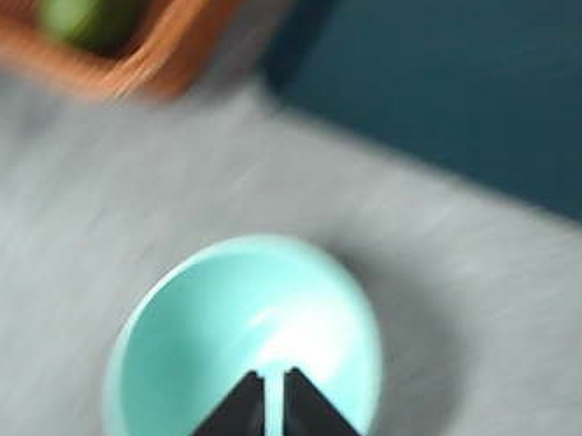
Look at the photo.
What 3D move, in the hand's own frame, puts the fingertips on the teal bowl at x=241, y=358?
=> 1.5 cm left, 13.7 cm down, 22.9 cm forward
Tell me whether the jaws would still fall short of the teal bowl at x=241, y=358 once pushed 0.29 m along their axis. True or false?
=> false
